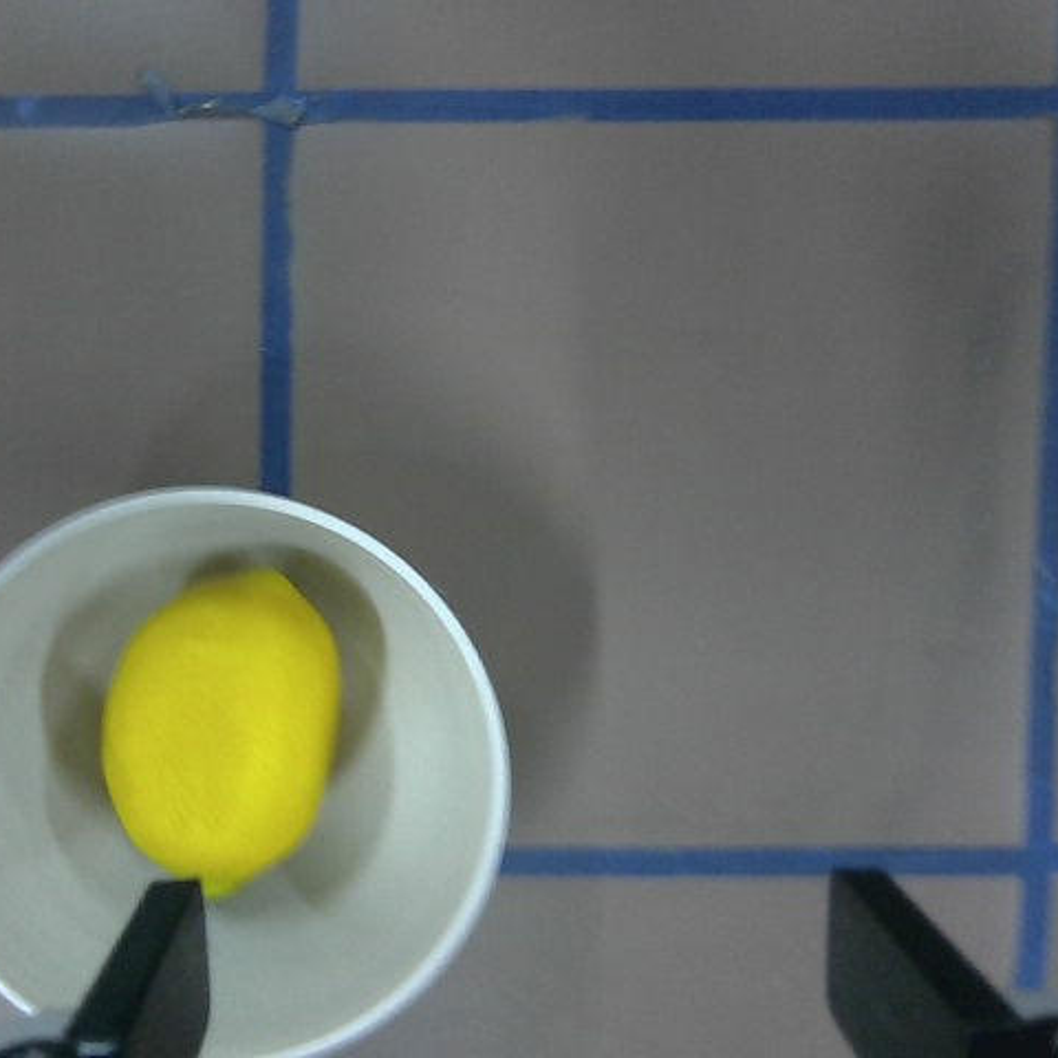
1. Need depth of the lemon from the camera. Measure in inches. A rough figure will do. Tell me briefly.
Somewhere near 11 inches.
